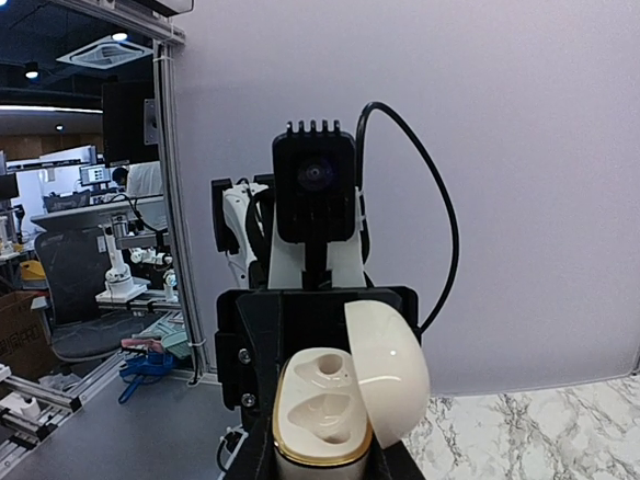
Of point (20, 432) and the case at pixel (321, 419), which sits deeper in the scene?
point (20, 432)
the lid at pixel (389, 369) further than 0.05 m from cam
Return a boolean.
true
Determine whether point (95, 78) or point (95, 478) is closer to the camera.
point (95, 478)
I need to know: is point (614, 127) over 0.2 m from the camera? Return a boolean.
true
What's the distance from my viewpoint to point (38, 475)? A rough figure will do.
0.43 m
What's the distance to point (613, 443) from the camera position? A rough figure will do.
0.42 m
